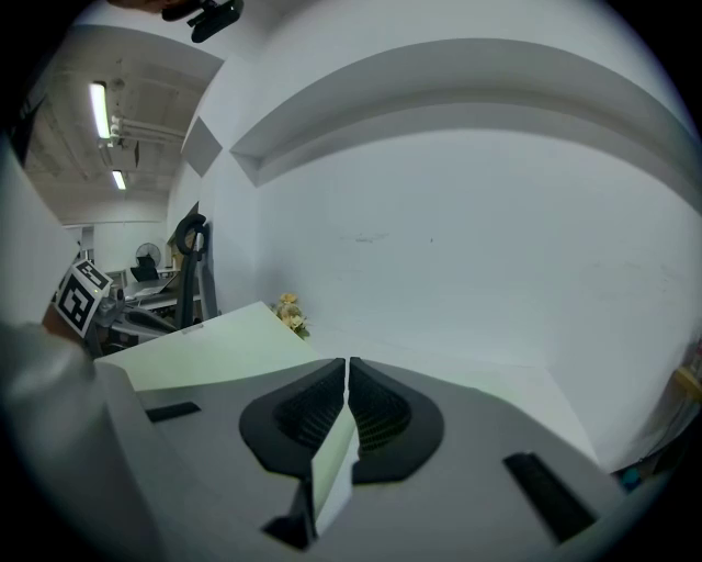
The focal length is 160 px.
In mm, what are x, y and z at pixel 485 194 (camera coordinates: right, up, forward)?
(300, 190, 292)

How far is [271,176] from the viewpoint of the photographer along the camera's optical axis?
621 mm

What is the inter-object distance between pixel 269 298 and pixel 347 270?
0.435 meters

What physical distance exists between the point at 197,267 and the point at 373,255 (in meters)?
0.965

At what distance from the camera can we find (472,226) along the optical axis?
31.8cm

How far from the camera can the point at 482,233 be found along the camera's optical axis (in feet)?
1.013

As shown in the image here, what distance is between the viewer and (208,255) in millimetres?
603

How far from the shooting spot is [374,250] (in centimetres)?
44.0

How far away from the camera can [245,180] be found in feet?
2.072

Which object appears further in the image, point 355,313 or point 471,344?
point 355,313

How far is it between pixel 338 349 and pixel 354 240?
304 mm

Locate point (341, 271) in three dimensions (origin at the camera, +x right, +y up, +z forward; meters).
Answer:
(-0.033, 0.022, 0.498)

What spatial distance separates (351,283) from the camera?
0.486m

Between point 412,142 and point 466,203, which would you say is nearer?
point 466,203

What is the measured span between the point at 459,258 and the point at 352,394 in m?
0.368

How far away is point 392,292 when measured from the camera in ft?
1.408

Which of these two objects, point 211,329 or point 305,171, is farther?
point 305,171

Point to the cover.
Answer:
(210, 341)
